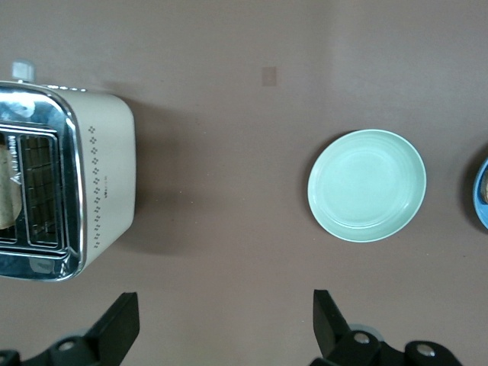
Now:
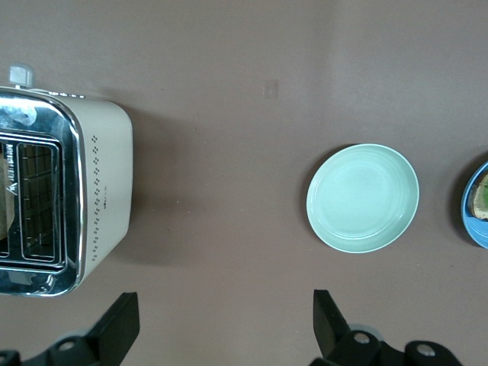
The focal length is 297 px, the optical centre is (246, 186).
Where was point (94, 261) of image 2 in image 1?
[98, 248]
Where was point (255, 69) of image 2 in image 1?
[253, 57]
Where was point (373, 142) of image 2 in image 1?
[376, 127]
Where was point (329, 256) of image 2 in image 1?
[334, 245]
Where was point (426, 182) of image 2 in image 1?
[435, 168]
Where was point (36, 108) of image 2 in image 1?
[34, 101]
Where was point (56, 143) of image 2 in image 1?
[54, 134]
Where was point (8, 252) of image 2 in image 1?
[16, 238]
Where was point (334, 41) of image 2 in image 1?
[333, 25]
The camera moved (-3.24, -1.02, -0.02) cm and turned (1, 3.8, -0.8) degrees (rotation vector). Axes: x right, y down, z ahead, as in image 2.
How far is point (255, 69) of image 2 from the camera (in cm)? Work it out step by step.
Match in image 1: (253, 57)
Lens distortion: small
With the camera's turn undone = (253, 57) rotated by (-1, -3.8, 0.8) degrees = (235, 63)
Parallax in x = 235 - 255 = -20 px
Pixels from centre = 235 - 246 = -11 px
Depth = (focal length * move right - pixels from centre * move ahead) / parallax = (297 * (-3.24) - (-11) * (-0.02)) / (-20) = (-962.28 - 0.22) / (-20) = -962.5 / (-20) = 48.1 cm
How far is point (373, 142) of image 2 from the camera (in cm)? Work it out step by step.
Match in image 1: (376, 127)
Lens distortion: small
With the camera's turn undone = (376, 127) rotated by (-1, -3.8, 0.8) degrees = (354, 135)
Parallax in x = 354 - 373 = -19 px
Pixels from centre = 354 - 246 = 108 px
Depth = (focal length * move right - pixels from centre * move ahead) / parallax = (297 * (-3.24) - 108 * (-0.02)) / (-19) = (-962.28 - (-2.16)) / (-19) = -960.12 / (-19) = 50.5 cm
